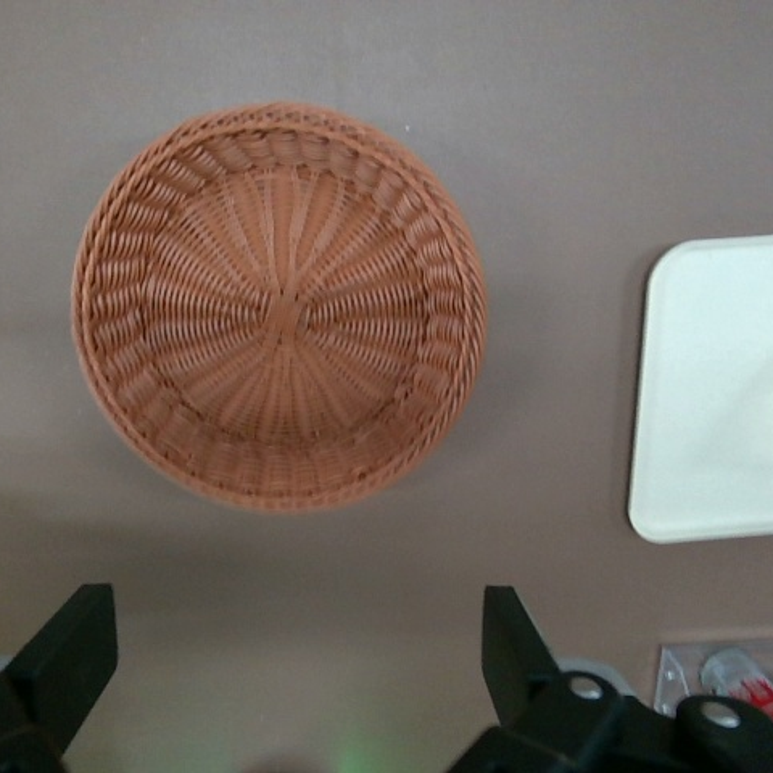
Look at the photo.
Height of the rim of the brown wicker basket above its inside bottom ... 4.5 cm
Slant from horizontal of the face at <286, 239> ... 2°
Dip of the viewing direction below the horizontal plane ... 72°
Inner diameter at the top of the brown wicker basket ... 27.7 cm
